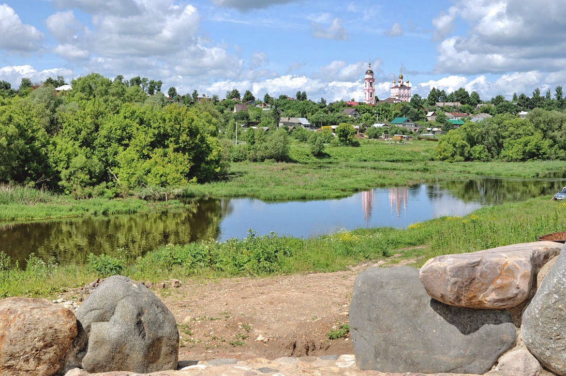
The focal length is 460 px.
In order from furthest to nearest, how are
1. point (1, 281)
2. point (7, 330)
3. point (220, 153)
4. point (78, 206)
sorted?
point (220, 153) > point (78, 206) > point (1, 281) > point (7, 330)

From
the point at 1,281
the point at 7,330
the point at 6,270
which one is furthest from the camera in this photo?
the point at 6,270

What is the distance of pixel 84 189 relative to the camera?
124 feet

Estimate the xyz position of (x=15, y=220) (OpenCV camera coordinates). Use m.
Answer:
(-17.50, 2.10, 29.63)

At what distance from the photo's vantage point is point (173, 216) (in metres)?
33.3

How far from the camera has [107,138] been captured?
40870 mm

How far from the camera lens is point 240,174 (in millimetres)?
56376

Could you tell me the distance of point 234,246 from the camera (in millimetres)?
15781

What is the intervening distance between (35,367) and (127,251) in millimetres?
17625

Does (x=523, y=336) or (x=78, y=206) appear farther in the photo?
(x=78, y=206)

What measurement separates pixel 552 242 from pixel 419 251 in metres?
10.1

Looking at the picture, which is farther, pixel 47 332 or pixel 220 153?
pixel 220 153

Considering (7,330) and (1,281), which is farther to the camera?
(1,281)

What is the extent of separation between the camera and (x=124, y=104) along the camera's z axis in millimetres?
43970

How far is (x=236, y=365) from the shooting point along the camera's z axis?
21.8 feet

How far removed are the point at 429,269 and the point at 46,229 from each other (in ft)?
89.8

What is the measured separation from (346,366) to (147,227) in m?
24.6

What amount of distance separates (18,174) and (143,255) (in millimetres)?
21327

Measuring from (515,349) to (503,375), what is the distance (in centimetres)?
35

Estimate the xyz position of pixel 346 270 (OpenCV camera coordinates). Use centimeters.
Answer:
(194, 253, 1412)

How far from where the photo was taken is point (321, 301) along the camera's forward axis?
10177 mm

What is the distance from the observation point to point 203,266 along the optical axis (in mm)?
14414

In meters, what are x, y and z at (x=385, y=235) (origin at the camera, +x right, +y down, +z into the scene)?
(4.45, 2.07, 20.00)
